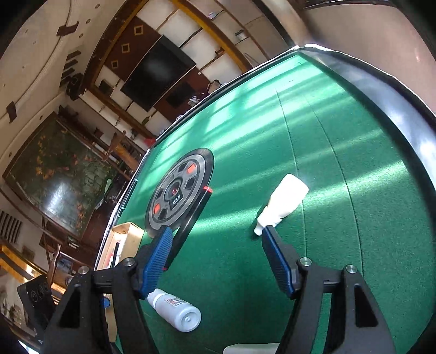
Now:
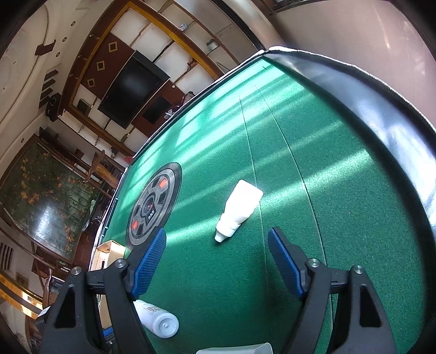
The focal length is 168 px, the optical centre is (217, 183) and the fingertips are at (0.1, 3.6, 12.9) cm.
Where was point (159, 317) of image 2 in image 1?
[182, 311]
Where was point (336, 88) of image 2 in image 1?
[376, 96]
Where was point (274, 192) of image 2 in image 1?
[317, 190]
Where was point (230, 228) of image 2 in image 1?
[272, 222]
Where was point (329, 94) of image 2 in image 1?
[370, 101]
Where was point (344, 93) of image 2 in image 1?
[384, 102]
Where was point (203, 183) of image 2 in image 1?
[239, 173]
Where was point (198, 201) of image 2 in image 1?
[233, 191]
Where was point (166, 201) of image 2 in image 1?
[195, 187]
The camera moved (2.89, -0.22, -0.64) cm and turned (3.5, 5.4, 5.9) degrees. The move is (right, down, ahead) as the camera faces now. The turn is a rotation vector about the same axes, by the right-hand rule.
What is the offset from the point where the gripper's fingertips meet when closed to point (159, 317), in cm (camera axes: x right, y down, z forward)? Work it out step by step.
Same point in image 1: (182, 311)
Lens distortion: too large to triangulate
Estimated depth ≈ 12.4 cm
Right of the camera ≈ -6.0 cm
Down from the camera ≈ 13.8 cm
From the fingertips = (right, down, depth) - fingertips = (-6.0, 13.8, 12.4) - (0.1, 3.6, 12.9) = (-6.1, 10.2, -0.5) cm
If I closed now, would that point be between the fingertips? no
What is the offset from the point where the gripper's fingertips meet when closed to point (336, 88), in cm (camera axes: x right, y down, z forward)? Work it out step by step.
Same point in image 1: (376, 96)
Lens distortion: too large to triangulate
Estimated depth ≈ 15.0 cm
Right of the camera ≈ 15.4 cm
Down from the camera ≈ -12.3 cm
From the fingertips = (right, down, depth) - fingertips = (15.4, -12.3, 15.0) - (0.1, 3.6, 12.9) = (15.3, -15.9, 2.1) cm
If I closed now, would that point be between the fingertips? no
